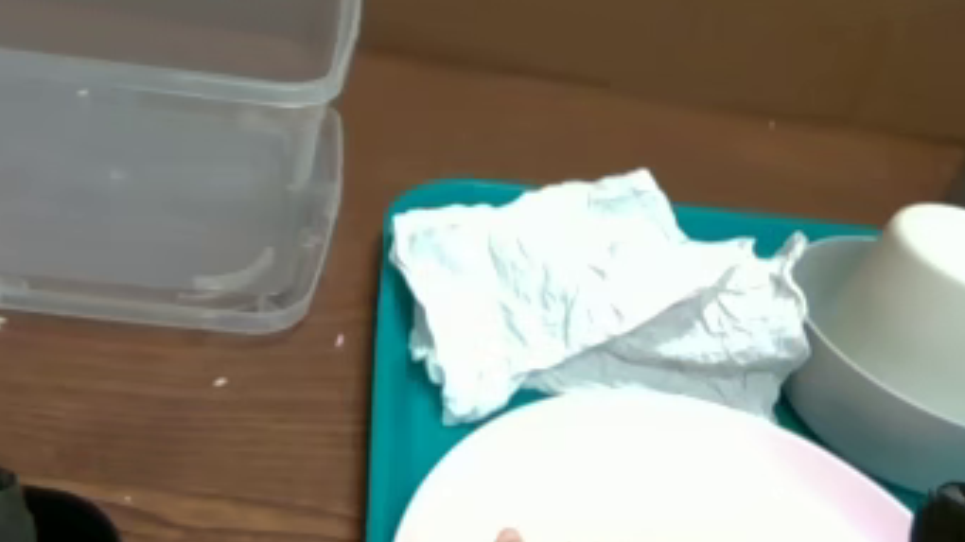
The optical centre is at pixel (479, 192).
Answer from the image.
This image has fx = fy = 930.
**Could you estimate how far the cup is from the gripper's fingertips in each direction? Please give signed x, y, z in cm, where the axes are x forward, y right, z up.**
(22.8, 16.0, -0.9)

